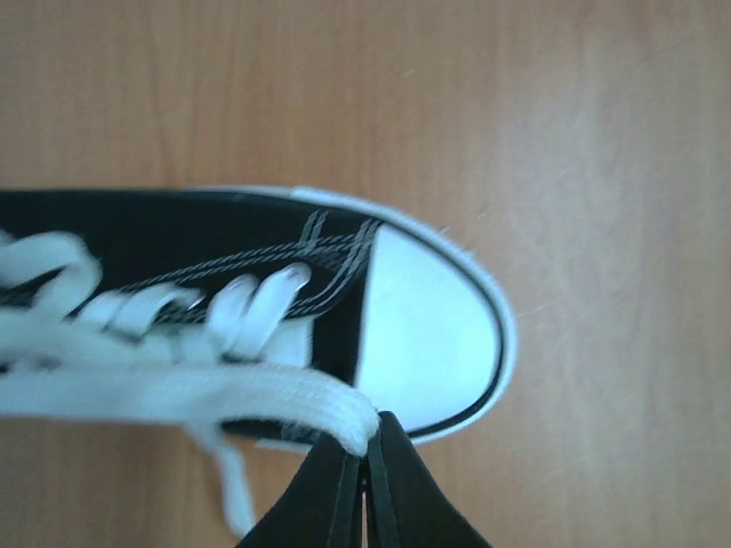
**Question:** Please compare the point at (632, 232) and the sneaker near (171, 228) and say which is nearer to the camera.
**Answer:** The sneaker near (171, 228)

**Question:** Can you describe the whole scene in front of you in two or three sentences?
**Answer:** A black canvas-style shoe with a white rubber toe and pale stitching comes in from the left, its toe pointing right, on a brown wood-grain surface. White laces cross the top of the shoe, and one runs to the tips of my dark gripper at the bottom of the view, while another loose piece hangs down past the side of the shoe. The right side of the surface is bare, with a soft sheen of light on it.

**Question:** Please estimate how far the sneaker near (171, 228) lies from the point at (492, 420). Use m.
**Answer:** 0.143 metres

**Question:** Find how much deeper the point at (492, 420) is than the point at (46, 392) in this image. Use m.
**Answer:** 0.056 metres

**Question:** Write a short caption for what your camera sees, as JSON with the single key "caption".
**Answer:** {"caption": "A gripper holding the white lace of a black and white sneaker"}

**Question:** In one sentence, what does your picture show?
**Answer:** It shows a black sneaker with a white toe cap on a wood-grain surface, with one of its white laces held at the tips of my dark gripper.

